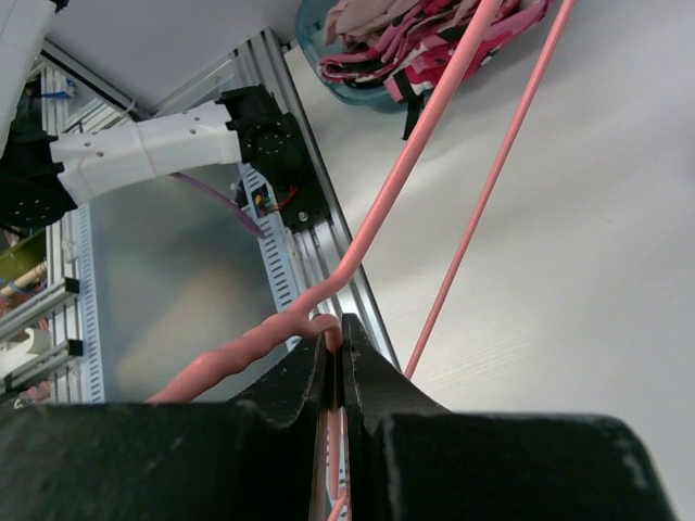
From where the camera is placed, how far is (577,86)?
1.629 ft

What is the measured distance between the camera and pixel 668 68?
0.461 meters

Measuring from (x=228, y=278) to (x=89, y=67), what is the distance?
441mm

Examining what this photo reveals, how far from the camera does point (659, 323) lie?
403 millimetres

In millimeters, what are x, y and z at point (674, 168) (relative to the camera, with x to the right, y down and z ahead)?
(337, -98, 432)

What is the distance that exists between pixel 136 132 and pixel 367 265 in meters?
0.310

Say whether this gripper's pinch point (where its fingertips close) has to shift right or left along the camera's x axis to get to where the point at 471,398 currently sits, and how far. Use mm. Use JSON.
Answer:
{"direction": "right", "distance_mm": 137}

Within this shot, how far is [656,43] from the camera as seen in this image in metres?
0.472

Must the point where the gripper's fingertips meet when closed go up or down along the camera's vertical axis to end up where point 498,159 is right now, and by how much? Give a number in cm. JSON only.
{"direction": "up", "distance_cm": 14.5}

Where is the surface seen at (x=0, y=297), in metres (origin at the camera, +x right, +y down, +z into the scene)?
(-0.689, 0.067, 0.836)

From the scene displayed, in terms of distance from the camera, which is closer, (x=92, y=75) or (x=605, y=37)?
(x=605, y=37)

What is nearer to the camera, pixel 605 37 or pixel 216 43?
pixel 605 37

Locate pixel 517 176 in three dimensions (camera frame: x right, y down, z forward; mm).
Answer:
(200, -103, 498)

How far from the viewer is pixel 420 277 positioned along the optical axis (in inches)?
20.21

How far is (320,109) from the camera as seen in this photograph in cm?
65.1

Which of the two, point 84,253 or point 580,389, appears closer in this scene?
point 580,389

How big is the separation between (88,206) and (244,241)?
400mm

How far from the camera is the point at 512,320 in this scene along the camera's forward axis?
45.8 centimetres

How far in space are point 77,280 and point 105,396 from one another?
8.93 inches

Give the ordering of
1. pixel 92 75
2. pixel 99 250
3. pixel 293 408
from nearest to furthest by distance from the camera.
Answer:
pixel 293 408
pixel 92 75
pixel 99 250

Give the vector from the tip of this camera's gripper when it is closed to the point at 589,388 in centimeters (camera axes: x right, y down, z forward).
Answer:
(24.0, 10.1, 26.3)

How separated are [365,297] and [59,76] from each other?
0.990 meters

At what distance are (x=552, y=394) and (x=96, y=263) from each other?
76.2 centimetres

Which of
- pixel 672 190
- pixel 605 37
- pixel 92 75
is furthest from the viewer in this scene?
pixel 92 75

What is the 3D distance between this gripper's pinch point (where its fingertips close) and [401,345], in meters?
0.366

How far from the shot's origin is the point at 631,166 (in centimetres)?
45.0

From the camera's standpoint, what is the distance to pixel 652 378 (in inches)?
15.51
